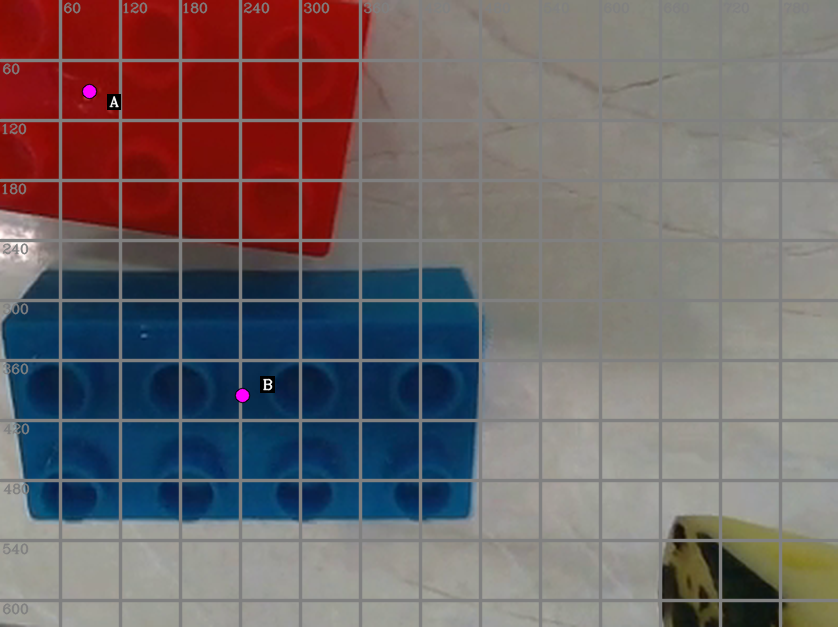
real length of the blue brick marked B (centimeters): 6.2
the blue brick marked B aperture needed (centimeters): 3.6
